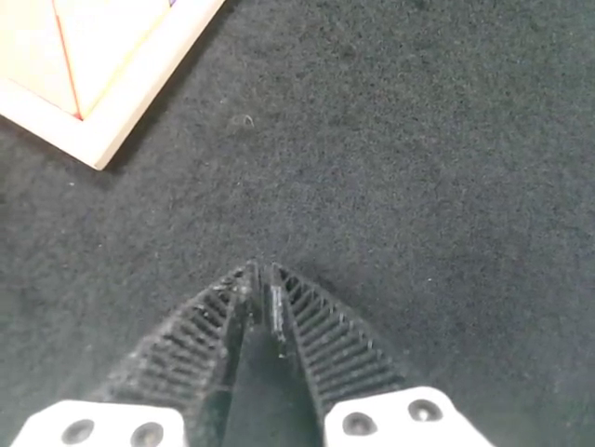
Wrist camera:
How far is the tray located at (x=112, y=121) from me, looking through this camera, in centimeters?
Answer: 13.6 cm.
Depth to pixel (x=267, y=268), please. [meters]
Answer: 0.144 m.
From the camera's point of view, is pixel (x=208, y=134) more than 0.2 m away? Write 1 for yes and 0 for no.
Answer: 0
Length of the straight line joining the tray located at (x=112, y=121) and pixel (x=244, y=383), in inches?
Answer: 3.7 in.
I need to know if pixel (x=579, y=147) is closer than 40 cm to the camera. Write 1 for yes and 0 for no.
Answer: 1
